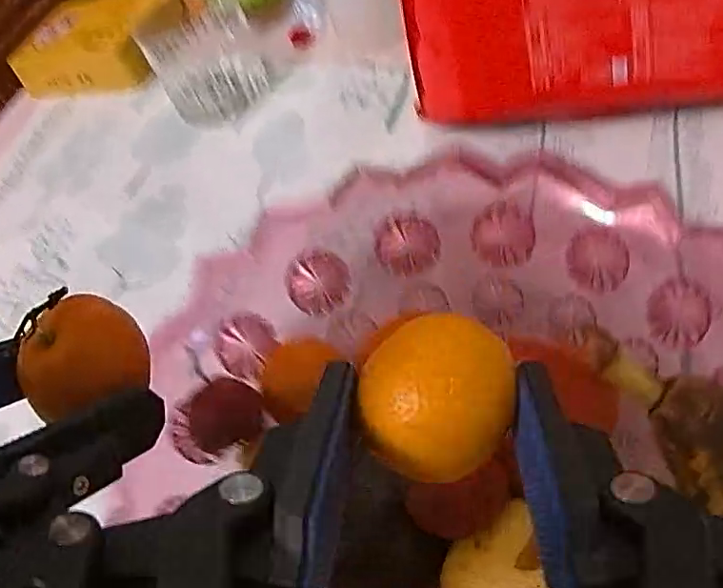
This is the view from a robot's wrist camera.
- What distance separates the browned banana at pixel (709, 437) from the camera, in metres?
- I'd estimate 0.162 metres.
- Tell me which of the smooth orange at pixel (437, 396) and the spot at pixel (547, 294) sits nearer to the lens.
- The smooth orange at pixel (437, 396) sits closer.
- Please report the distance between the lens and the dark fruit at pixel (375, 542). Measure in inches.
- Roughly 7.5 inches from the viewpoint.
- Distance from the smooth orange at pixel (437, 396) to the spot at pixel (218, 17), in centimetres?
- Around 34.1 centimetres, point to point.
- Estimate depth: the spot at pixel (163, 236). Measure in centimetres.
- Close to 36.6 centimetres.
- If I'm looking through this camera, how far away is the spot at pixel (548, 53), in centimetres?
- Around 28.8 centimetres.
